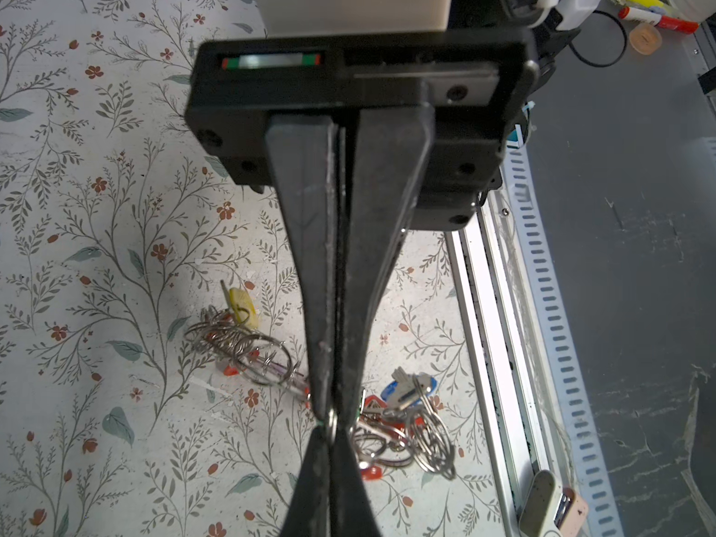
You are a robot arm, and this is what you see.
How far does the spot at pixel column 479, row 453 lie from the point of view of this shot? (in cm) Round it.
About 33 cm from the camera.

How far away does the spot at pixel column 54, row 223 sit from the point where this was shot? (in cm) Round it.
It's roughly 27 cm from the lens.

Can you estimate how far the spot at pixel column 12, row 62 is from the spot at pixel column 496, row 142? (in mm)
About 481 mm apart.

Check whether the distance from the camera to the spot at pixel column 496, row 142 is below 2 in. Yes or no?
No

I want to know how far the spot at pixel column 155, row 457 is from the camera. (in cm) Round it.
The camera is 25 cm from the spot at pixel column 155, row 457.

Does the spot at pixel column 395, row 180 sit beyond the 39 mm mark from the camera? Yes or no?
Yes

